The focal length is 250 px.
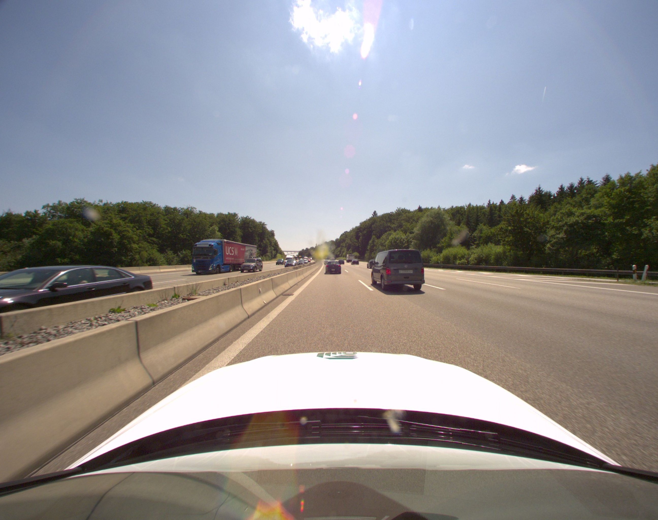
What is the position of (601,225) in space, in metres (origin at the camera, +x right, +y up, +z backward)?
(29.09, 3.54, -26.71)

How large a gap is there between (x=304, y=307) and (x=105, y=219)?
330 feet

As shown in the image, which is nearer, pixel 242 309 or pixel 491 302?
pixel 242 309

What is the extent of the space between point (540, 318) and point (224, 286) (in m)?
9.99

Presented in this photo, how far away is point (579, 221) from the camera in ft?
90.6

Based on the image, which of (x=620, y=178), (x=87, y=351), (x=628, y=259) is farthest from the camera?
(x=620, y=178)

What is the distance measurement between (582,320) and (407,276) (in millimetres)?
5185

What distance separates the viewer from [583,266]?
27.1 m

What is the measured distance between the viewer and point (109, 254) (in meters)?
67.5

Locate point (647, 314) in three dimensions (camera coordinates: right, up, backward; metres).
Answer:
(7.98, -1.41, -6.25)

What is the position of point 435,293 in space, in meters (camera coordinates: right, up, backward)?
(4.44, -1.49, -10.72)

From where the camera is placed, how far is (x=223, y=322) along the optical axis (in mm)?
5196

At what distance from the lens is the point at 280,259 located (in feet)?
237

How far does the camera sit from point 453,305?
25.8ft

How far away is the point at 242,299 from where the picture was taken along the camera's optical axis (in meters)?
6.60

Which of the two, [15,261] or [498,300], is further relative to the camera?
[15,261]

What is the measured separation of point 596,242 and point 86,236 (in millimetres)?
105265

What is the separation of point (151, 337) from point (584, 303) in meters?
11.4

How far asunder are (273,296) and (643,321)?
10.2 m

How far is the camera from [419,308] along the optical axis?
7.58 m

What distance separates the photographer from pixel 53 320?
385 cm

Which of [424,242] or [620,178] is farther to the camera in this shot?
[424,242]

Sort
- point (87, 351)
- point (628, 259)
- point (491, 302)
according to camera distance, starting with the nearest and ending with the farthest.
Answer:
point (87, 351) → point (491, 302) → point (628, 259)
